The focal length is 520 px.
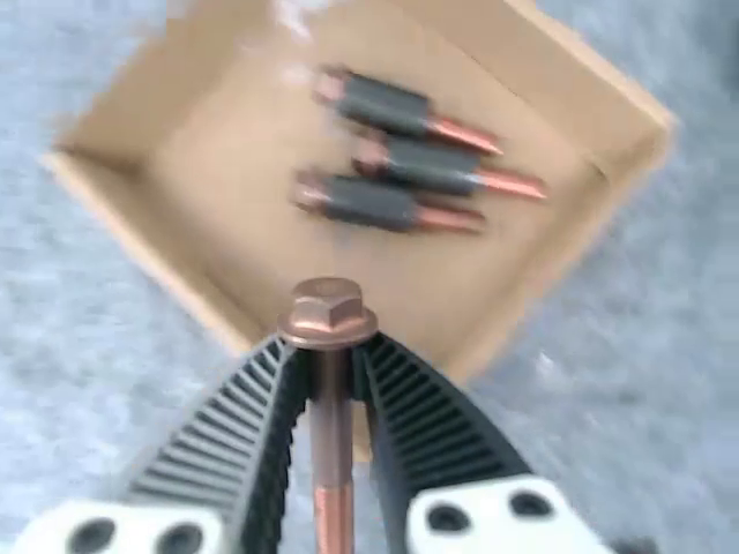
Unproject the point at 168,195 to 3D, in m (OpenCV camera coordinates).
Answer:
(-0.074, -0.030, 0.204)

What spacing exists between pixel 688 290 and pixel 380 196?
4.73 inches

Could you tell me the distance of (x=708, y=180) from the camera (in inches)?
7.67

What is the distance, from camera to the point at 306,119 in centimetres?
20.2

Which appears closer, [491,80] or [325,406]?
[325,406]

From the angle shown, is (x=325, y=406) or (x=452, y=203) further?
(x=452, y=203)

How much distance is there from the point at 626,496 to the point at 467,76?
0.547ft

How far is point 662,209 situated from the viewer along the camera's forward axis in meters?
0.195

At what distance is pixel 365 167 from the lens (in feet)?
0.627

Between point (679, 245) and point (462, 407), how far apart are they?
146 mm

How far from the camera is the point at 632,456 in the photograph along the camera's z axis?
0.193 metres

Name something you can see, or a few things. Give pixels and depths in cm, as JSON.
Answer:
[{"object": "copper bolt", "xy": [329, 313], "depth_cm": 10.9}, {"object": "cardboard box", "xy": [218, 151], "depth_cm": 20.4}]

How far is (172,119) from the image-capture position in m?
0.202

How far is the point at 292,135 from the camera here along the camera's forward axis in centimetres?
20.3

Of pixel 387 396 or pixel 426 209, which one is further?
pixel 426 209

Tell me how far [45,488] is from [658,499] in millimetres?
231

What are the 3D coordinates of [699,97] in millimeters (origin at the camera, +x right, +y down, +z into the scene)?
(126, -65, 195)

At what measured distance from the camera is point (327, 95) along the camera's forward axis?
0.192 metres
